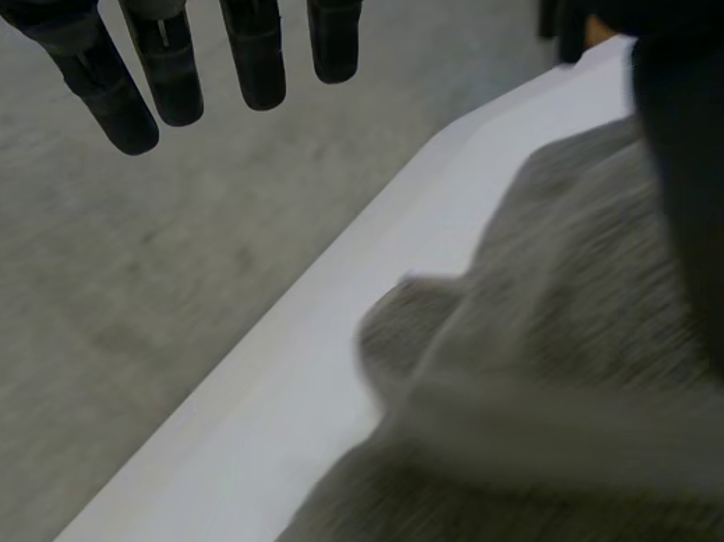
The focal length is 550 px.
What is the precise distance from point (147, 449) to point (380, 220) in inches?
15.08

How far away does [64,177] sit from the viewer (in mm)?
599

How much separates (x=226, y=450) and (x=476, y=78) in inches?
33.11

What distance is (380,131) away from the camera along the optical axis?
877mm

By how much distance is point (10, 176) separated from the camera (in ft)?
1.865

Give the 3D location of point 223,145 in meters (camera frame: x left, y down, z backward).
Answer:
(0.180, -0.164, -0.716)

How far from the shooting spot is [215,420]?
52.2cm

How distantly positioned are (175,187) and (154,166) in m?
0.034

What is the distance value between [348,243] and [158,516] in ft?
1.325

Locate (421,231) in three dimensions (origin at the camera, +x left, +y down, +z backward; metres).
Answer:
(-0.060, -0.039, -0.555)

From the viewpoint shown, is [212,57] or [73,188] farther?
[212,57]

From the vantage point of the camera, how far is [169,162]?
0.670 m

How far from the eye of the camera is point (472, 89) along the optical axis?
102.5 centimetres

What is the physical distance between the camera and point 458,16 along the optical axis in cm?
103.7

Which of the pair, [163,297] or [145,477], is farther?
[163,297]

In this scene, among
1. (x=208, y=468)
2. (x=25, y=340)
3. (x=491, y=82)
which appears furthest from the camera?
(x=491, y=82)

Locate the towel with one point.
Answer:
(533, 408)

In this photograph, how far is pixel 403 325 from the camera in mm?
276
